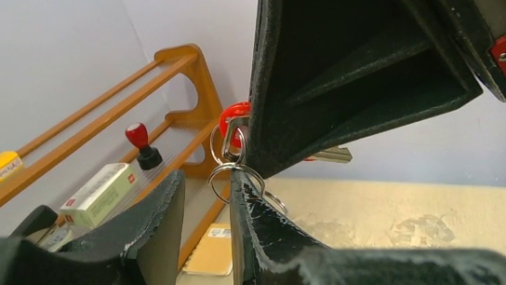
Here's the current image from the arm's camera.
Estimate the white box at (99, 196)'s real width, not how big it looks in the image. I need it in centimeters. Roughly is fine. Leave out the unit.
6

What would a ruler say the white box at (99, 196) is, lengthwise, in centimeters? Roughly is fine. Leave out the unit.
12

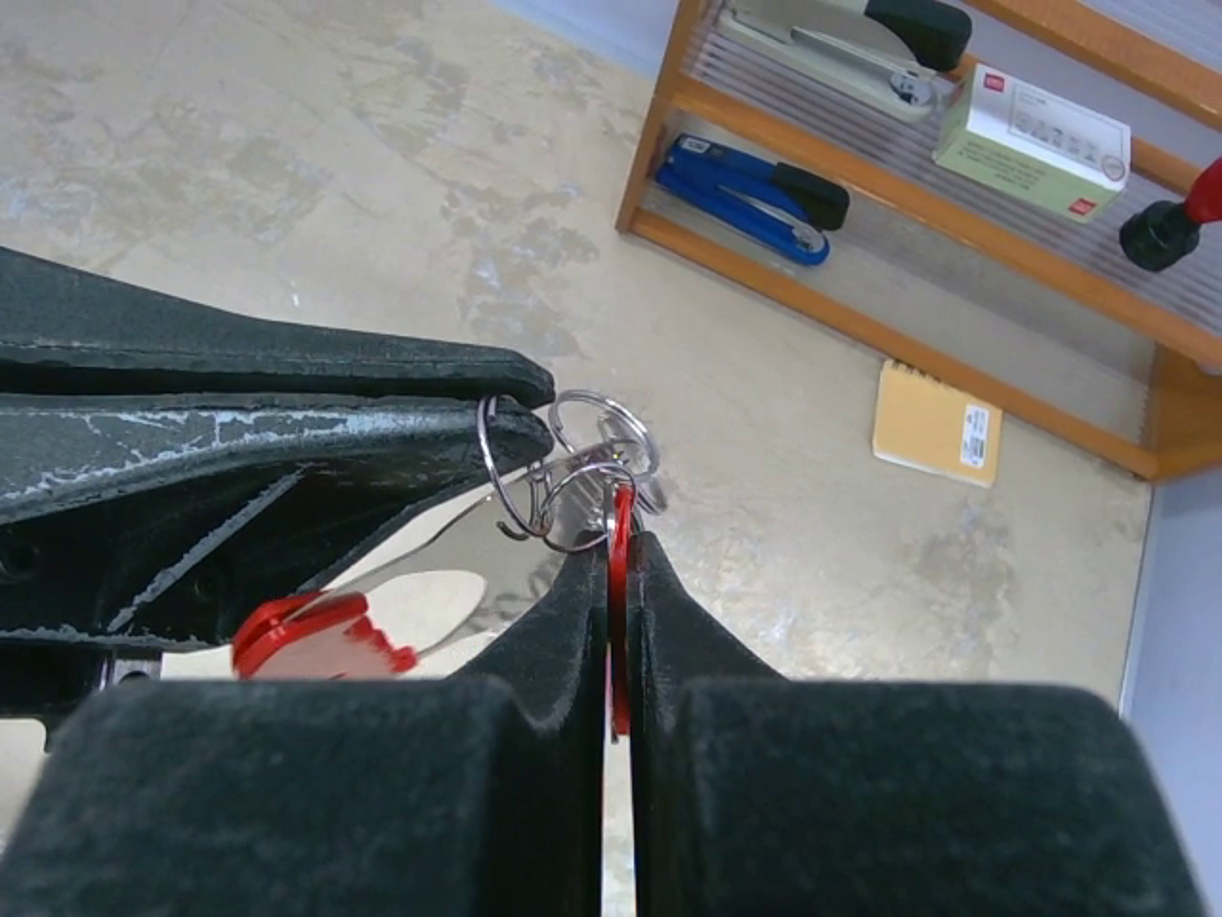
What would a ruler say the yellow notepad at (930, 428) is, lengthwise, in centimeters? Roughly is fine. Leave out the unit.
11

